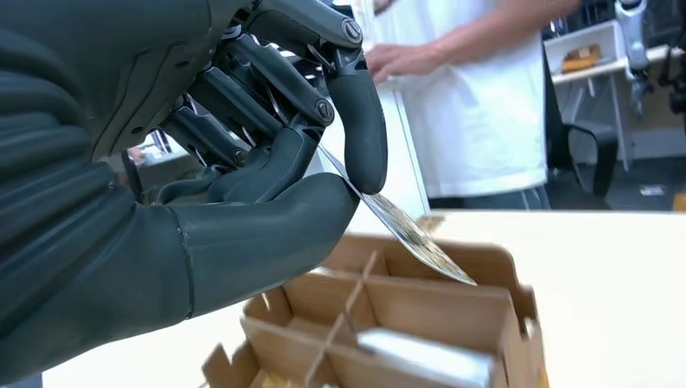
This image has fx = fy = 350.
How far does the spot at pixel (412, 267) lie from the point of view of this shot? [cm] Reply in plain English.
It's about 22.3 centimeters away.
Could you estimate how far the spot at pixel (439, 336) is from the camera? [cm] Reply in plain English.
The depth is 20.0 centimeters.
Distance, the spot at pixel (439, 336) to the spot at pixel (412, 267)? [cm] Reply in plain English.
4.4 centimeters or so.
